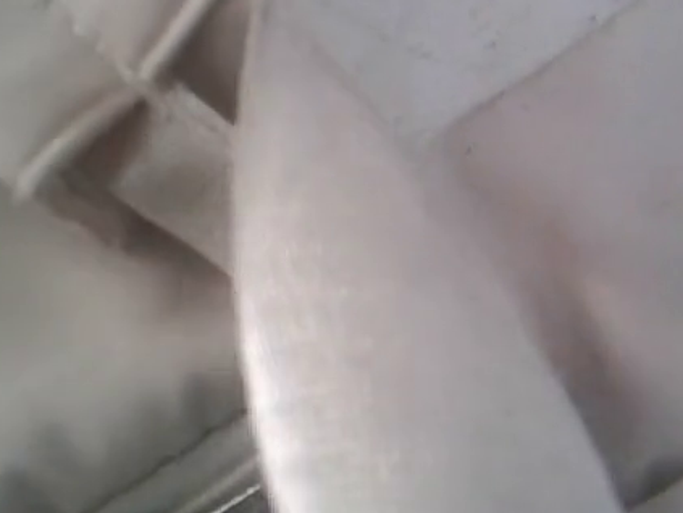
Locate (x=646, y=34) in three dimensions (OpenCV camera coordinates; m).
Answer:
(0.087, -0.064, 0.225)

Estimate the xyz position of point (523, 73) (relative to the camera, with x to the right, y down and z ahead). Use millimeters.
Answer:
(53, -53, 227)

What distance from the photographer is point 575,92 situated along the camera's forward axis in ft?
0.74

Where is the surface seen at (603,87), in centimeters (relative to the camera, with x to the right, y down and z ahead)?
(7.5, -4.9, 22.6)

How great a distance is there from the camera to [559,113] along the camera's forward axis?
22.7 centimetres

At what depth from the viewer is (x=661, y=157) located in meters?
0.23

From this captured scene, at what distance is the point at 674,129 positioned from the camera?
226 mm

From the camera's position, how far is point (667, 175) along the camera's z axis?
227 millimetres

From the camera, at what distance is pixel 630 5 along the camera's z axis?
8.86 inches

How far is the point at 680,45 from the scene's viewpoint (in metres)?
0.22

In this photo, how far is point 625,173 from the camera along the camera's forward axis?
22.7 cm

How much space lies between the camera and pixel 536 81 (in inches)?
8.95
